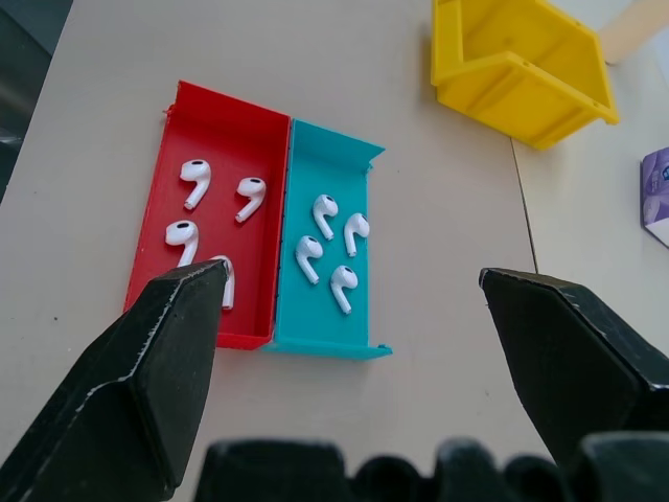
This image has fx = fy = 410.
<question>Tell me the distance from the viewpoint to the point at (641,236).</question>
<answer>around 0.447 m</answer>
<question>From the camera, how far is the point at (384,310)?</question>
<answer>around 0.279 m</answer>
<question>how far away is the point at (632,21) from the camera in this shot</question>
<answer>around 0.537 m</answer>
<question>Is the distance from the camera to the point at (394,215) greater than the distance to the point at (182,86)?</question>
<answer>yes</answer>
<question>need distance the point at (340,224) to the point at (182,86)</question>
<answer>around 0.131 m</answer>
